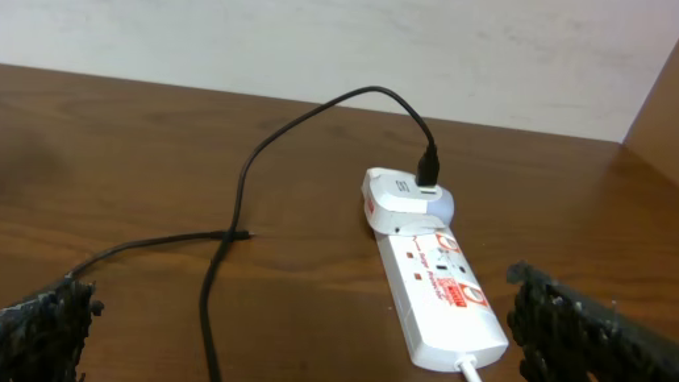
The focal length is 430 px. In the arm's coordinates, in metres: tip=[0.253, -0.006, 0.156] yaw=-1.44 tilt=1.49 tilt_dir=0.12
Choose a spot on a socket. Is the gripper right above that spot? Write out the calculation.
Socket: pixel (434, 289)
Going straight down, the gripper lands: below the image
Offset right in the image ~ 0.112 m
Offset up in the image ~ 0.148 m
Image right, in the arm's axes = (cos(yaw), sin(yaw)) = (cos(-1.44), sin(-1.44)) = (0.130, -0.991)
Image up, in the arm's axes = (-sin(yaw), cos(yaw)) = (0.991, 0.130)
Move = offset right * image right + offset up * image up = 0.112 * (0.130, -0.991) + 0.148 * (0.991, 0.130) = (0.161, -0.092) m
Goal = tip + move = (0.253, -0.006) + (0.161, -0.092) = (0.414, -0.098) m
Length of the move = sqrt(0.161**2 + (-0.092)**2) = 0.185 m
Lined up (within 0.02 m)? 0.185 >= 0.02, so no
